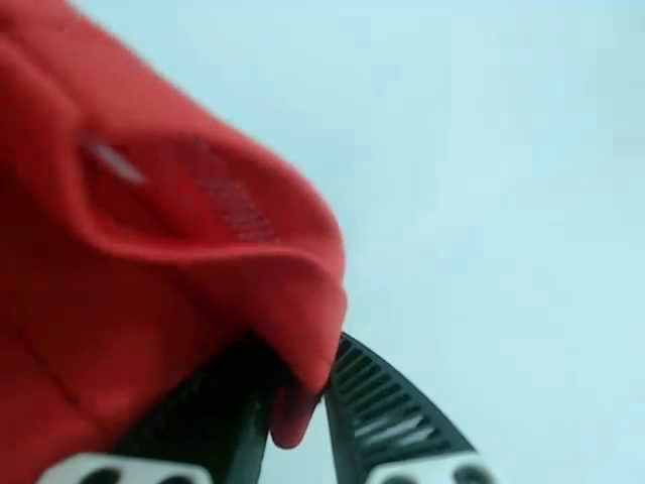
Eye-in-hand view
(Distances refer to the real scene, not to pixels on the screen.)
Input: What's the distance between point <509, 271> and point <161, 468>? A rough figure will do.
Output: 29 cm.
Input: which one closer to camera, point <357, 17> or point <161, 468>?
Output: Point <161, 468>.
Input: Depth difference? point <473, 88> vs. point <350, 445>. A rough figure will do.
Output: 22 cm.
